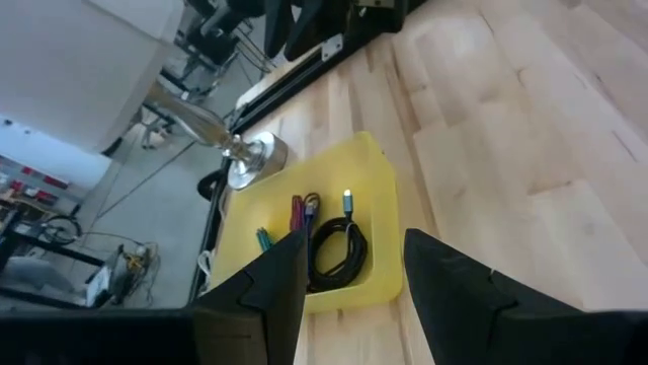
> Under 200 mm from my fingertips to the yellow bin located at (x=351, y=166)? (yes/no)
no
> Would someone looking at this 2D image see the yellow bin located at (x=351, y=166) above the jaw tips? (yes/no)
yes
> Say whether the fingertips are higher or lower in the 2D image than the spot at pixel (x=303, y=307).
higher
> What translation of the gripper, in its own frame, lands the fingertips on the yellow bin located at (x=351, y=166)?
right 23 mm, down 72 mm, forward 334 mm
